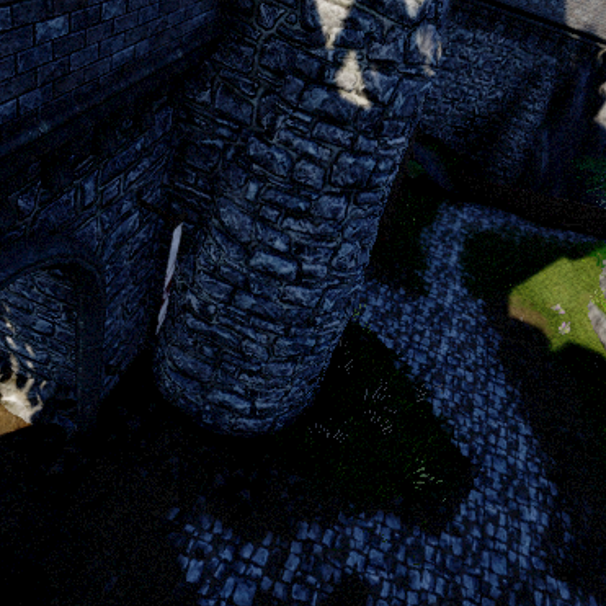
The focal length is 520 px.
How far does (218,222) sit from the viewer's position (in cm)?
1026

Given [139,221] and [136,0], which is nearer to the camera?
[136,0]

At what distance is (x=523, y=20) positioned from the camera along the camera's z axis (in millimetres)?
21911

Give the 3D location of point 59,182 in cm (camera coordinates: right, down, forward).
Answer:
(-285, -144, 630)

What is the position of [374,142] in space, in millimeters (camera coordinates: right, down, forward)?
(1207, -2657, 8517)

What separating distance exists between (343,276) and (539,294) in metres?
13.7

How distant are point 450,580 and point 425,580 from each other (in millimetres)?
632

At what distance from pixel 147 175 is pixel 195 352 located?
4.43 metres

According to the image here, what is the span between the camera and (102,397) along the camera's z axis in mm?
12330

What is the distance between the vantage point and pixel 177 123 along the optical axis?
9.34m

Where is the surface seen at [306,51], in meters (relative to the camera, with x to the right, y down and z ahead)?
(0.07, -3.89, 7.96)

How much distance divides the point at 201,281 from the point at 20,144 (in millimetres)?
6064

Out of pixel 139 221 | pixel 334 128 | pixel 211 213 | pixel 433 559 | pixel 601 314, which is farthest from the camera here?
pixel 601 314

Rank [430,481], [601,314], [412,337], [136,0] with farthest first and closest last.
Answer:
1. [601,314]
2. [412,337]
3. [430,481]
4. [136,0]

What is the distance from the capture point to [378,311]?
17.6 metres

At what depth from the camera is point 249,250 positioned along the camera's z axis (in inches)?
395

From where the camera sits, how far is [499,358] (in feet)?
58.3

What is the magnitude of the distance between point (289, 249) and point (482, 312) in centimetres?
1188

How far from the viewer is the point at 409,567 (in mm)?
11917

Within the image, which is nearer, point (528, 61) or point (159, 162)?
point (159, 162)

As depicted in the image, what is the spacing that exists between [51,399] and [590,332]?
1845 centimetres

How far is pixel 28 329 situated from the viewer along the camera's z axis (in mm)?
10339

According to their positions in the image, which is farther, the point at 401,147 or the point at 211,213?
the point at 211,213
